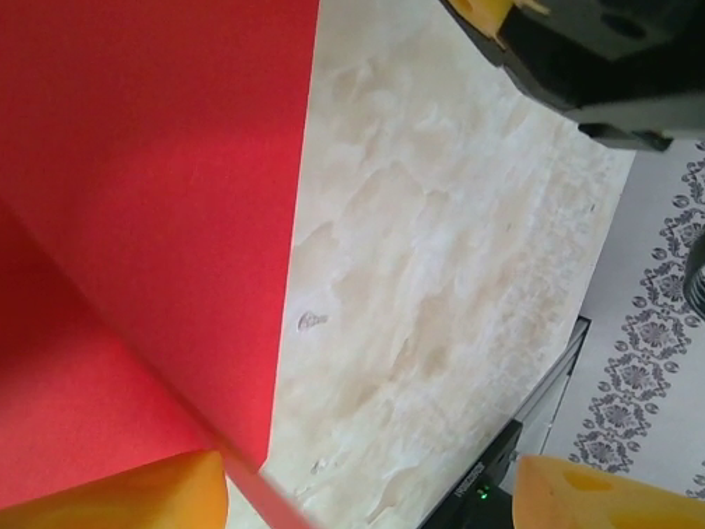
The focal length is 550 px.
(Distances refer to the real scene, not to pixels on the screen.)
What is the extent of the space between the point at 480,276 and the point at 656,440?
1.695 feet

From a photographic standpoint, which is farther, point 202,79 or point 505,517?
point 505,517

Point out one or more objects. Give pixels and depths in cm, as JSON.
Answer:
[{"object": "paper", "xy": [111, 149], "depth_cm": 9.5}]

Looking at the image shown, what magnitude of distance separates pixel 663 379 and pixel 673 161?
0.248 m

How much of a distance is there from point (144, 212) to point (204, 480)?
0.051 meters

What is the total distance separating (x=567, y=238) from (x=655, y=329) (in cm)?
29.5

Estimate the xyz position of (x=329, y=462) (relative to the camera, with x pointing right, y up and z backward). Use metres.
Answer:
(-0.009, -0.076, -0.211)

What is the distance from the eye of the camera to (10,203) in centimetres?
8.6

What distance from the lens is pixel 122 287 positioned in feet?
0.352

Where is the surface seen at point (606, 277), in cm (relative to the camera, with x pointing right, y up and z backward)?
(28.9, -1.5, -61.6)

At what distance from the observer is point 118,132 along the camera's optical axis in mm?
96

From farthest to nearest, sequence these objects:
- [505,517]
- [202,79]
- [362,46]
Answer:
[505,517] > [362,46] > [202,79]

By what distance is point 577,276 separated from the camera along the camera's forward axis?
0.476 m

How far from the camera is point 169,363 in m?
0.125

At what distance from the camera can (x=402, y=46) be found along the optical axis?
0.494 ft

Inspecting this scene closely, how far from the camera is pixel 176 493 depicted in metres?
0.075

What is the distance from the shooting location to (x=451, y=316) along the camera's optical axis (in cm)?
25.8

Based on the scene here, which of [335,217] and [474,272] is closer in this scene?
[335,217]
